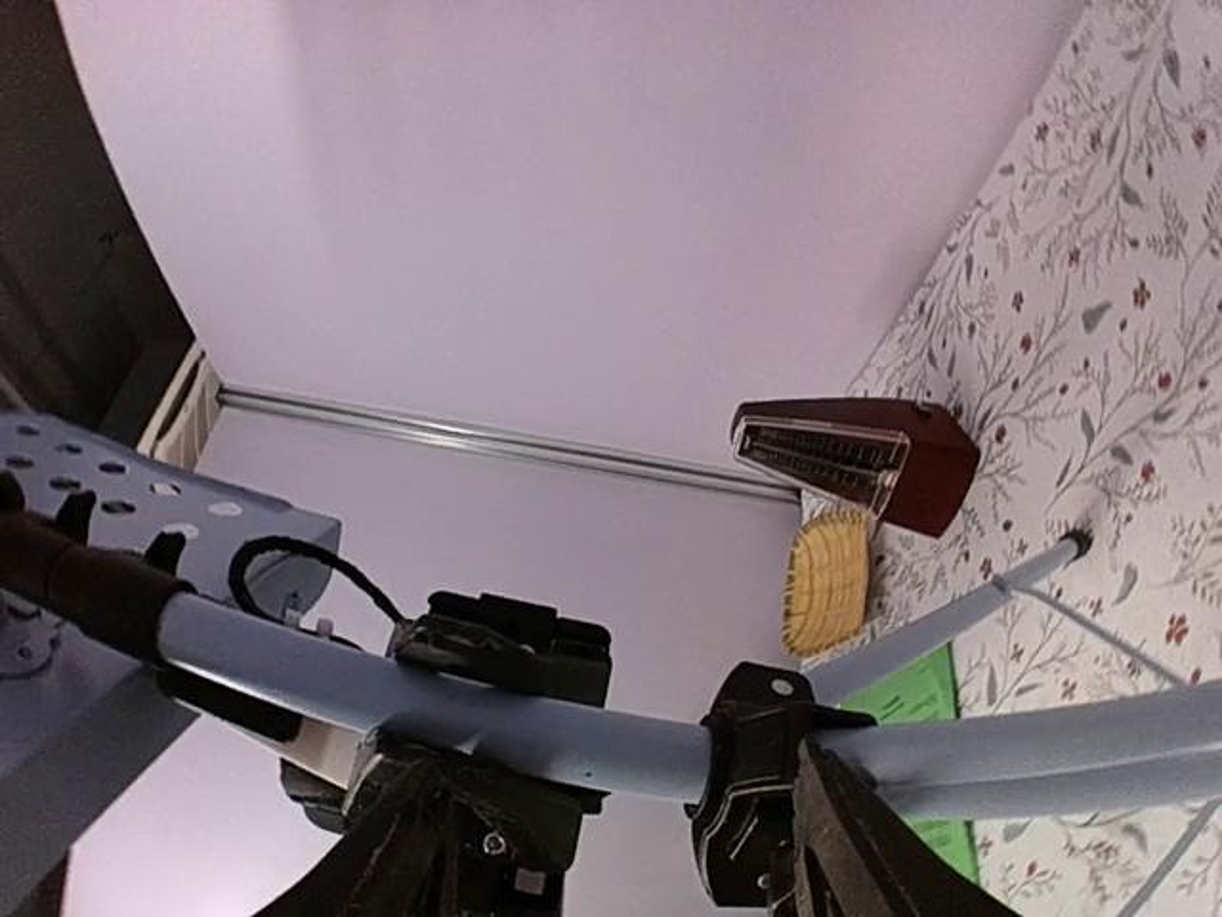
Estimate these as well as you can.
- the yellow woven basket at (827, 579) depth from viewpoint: 29 in.
